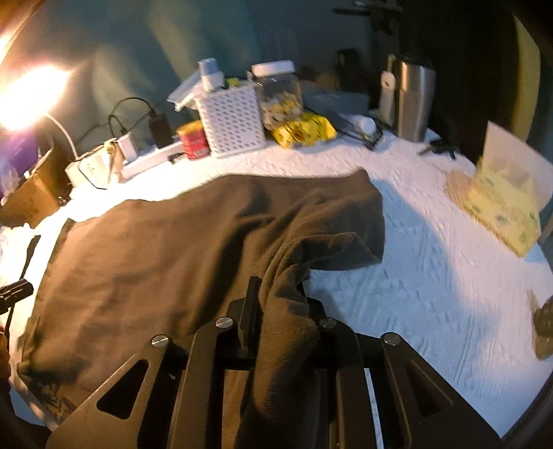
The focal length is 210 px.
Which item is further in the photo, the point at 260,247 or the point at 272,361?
the point at 260,247

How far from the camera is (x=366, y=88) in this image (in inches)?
17.34

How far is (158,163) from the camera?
0.377 m

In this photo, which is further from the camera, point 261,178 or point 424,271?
point 261,178

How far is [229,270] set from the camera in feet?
0.575

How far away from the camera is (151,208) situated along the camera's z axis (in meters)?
0.255

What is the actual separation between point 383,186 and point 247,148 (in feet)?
0.736

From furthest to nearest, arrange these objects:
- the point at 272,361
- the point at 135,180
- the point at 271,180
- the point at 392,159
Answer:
the point at 135,180
the point at 392,159
the point at 271,180
the point at 272,361

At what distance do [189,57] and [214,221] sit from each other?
0.313 m

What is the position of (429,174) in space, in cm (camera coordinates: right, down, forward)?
(23.0, -7.8, 24.6)

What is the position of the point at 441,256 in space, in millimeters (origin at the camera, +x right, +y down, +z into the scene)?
(168, 29, 163)

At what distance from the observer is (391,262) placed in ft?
0.571

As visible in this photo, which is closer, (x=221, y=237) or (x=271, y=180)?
(x=221, y=237)

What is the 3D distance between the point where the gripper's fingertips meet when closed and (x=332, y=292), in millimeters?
63

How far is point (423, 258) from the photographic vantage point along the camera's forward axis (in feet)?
0.551

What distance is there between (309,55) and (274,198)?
0.482 metres

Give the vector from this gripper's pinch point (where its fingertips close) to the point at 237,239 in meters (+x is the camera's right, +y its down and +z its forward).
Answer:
(-0.034, -0.026, 0.062)

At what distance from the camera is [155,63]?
261mm

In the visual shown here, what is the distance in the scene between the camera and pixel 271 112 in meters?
0.304

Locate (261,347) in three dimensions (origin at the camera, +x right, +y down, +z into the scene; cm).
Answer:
(-0.5, 4.5, 7.1)

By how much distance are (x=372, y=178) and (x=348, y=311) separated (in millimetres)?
183

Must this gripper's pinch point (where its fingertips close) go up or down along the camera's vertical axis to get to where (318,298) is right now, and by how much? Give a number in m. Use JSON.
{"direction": "down", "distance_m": 0.022}

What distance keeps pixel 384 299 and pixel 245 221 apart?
14.2cm

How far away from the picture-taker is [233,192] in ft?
0.790

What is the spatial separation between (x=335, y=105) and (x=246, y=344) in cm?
53.3

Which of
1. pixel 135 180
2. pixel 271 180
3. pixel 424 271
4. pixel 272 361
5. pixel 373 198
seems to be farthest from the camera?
pixel 135 180

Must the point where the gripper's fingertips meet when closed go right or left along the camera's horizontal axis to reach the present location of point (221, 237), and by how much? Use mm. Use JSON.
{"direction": "left", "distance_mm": 49}
